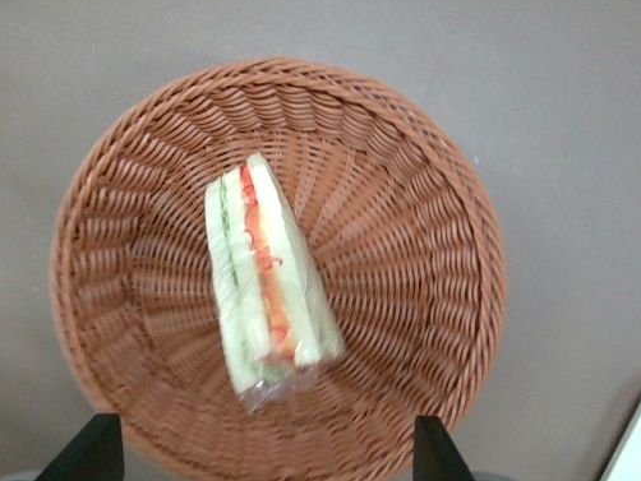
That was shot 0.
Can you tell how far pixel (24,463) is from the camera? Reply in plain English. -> 15.5 inches from the camera.
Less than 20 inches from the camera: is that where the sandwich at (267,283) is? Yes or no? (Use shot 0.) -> Yes
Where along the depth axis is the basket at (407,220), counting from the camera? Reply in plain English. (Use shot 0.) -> The depth is 13.7 inches.
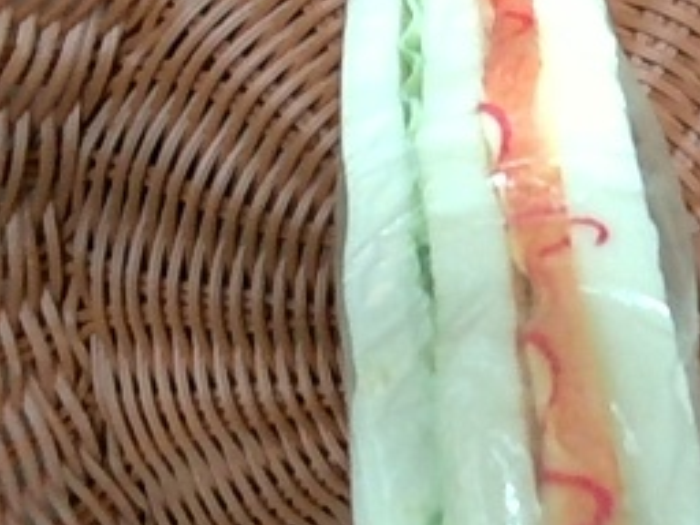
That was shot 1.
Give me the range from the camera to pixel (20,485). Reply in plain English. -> Pixel (20,485) sits about 10.2 inches away.
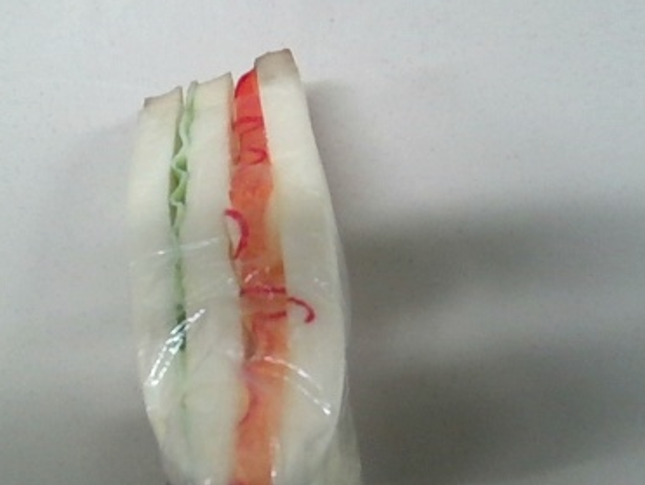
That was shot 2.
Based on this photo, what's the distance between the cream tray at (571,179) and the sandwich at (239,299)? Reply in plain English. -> My estimate is 5.9 inches.
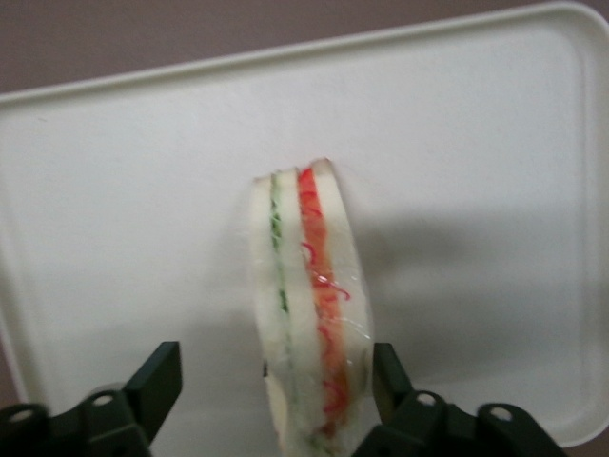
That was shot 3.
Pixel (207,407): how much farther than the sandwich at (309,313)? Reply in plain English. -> 3.8 inches more distance.
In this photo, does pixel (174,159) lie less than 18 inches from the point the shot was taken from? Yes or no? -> Yes
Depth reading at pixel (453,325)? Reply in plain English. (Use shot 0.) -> It's about 13.1 inches away.
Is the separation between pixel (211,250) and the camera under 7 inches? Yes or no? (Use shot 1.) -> No
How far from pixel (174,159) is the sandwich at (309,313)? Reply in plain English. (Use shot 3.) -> Just about 5.1 inches.
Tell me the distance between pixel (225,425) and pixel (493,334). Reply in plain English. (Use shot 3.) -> About 7.3 inches.
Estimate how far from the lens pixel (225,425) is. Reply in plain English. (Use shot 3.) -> About 9.8 inches.
